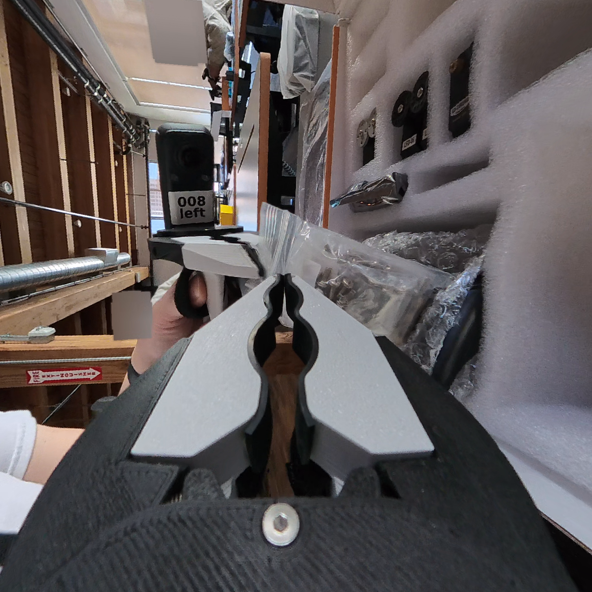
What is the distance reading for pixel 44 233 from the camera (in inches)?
183.82

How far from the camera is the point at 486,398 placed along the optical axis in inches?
5.38

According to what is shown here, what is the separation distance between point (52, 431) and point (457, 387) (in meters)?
0.409

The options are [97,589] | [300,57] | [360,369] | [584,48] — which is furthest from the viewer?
[300,57]

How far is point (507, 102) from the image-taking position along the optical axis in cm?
13.3

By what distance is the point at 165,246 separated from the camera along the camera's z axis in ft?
0.691

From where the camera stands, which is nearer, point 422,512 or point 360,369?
point 422,512

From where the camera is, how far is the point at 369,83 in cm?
26.2

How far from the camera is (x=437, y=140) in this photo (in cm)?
17.6

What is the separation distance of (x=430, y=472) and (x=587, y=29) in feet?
0.673

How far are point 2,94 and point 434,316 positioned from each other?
5.065m

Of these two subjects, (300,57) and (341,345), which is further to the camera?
(300,57)

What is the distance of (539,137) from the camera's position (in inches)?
4.90

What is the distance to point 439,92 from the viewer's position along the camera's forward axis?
174 mm

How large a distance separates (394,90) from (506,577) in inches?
9.82

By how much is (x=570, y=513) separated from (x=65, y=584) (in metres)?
0.129

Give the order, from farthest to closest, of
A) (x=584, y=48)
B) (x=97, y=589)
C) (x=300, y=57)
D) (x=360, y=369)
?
1. (x=300, y=57)
2. (x=584, y=48)
3. (x=360, y=369)
4. (x=97, y=589)

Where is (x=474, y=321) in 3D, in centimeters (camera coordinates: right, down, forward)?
(7.8, 1.2, 14.2)

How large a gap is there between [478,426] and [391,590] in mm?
40

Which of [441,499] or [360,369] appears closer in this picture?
[441,499]

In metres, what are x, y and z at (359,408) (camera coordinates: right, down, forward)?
(0.015, 0.026, 0.073)

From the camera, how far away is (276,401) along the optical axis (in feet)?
13.435

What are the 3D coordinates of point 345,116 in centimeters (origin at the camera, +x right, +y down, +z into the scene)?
(4.4, -15.9, 28.7)
